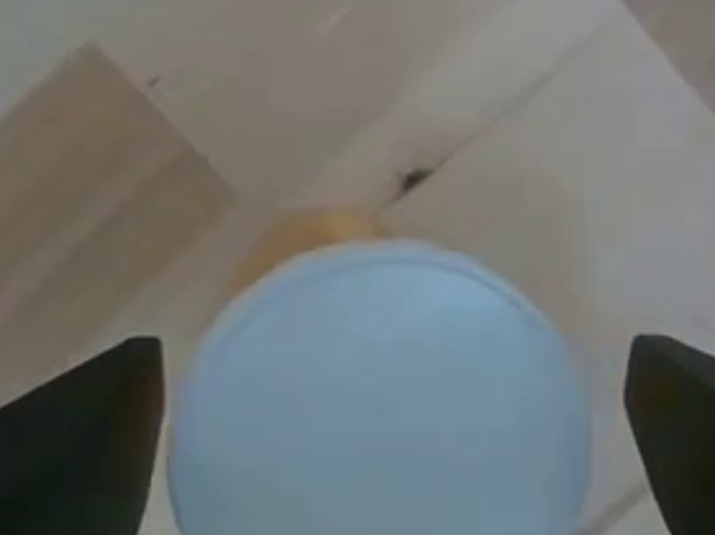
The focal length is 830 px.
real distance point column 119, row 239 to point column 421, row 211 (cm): 5.4
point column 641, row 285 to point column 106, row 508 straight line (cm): 10.9
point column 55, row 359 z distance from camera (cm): 14.7
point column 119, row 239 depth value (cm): 14.5
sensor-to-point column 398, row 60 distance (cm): 14.5
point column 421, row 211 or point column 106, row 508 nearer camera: point column 106, row 508
